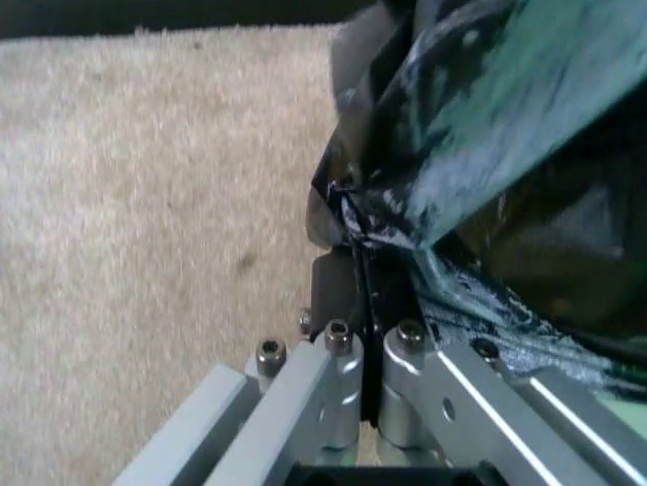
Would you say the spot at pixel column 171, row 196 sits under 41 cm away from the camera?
Yep.
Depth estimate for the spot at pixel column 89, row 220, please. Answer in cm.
Looks like 30.3 cm.
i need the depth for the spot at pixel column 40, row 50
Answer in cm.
40.8 cm.
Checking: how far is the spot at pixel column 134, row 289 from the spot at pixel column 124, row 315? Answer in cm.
It comes to 1.8 cm.
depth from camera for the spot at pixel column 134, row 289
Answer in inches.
Depth: 10.9 in.
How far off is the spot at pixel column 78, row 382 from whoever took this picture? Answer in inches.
I'd estimate 9.4 in.
